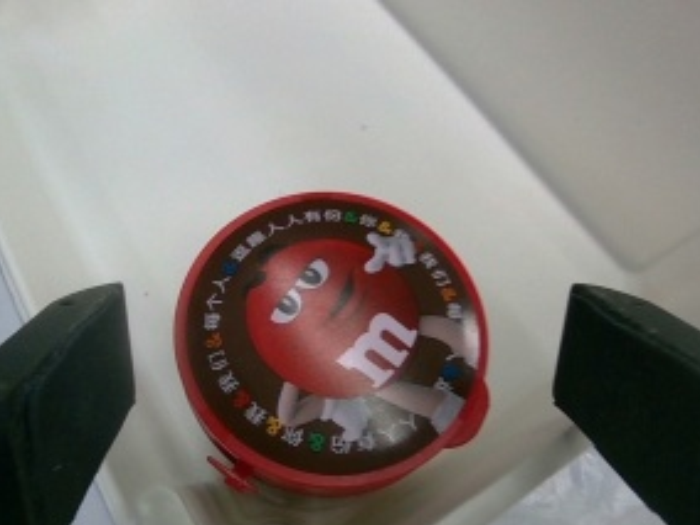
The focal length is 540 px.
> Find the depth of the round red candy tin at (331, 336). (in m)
around 0.106 metres
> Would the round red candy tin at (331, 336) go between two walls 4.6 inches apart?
yes
